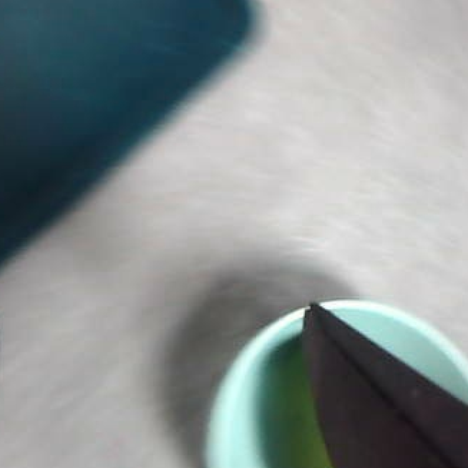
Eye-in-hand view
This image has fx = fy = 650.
Forward distance along the gripper's pointing direction, fingertips to the bowl at (x=249, y=428)?

13.3 cm

How far across, left or right, is the bowl at (x=249, y=428) from the jaws?

right 4.3 cm

On the wrist camera, does the arm need to shift up or down to be pointed dead at the bowl at (x=249, y=428)?

down

